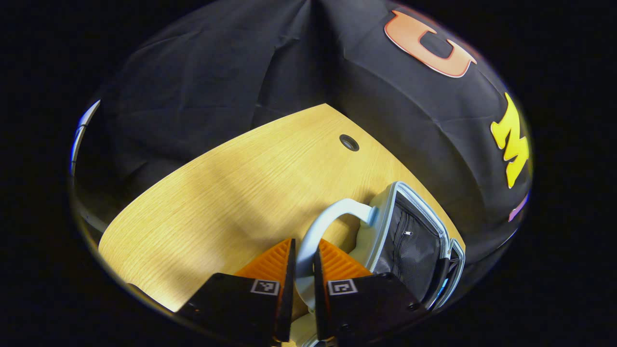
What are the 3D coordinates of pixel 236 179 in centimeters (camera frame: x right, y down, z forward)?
(-7.4, 0.5, 14.8)

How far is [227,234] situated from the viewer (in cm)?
11.6

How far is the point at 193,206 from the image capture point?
4.32 inches

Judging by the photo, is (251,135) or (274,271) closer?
(274,271)

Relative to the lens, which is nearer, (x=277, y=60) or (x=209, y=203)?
(x=209, y=203)

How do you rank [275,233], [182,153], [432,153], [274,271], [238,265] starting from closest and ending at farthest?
[274,271] → [238,265] → [275,233] → [432,153] → [182,153]

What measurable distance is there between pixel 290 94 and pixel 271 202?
0.413 meters

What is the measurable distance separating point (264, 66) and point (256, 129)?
0.321m

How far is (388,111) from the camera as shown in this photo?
331 millimetres

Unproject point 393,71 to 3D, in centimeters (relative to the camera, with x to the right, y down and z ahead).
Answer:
(21.6, -29.7, 25.1)

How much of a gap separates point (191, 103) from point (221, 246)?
0.449 m

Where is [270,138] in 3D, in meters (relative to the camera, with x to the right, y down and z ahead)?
(-0.052, -0.059, 0.205)

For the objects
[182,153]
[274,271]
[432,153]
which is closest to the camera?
[274,271]

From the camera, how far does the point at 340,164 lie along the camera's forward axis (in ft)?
0.812

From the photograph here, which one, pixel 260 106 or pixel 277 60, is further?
pixel 260 106

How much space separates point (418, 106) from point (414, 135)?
95 millimetres

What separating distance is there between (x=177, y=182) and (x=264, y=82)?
469 mm

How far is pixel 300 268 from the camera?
10.2cm

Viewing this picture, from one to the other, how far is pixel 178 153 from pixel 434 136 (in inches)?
33.11

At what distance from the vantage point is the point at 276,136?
0.212 m

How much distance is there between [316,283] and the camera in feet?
0.235

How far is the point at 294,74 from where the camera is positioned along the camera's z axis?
0.364m

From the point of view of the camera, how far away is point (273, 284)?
60 mm
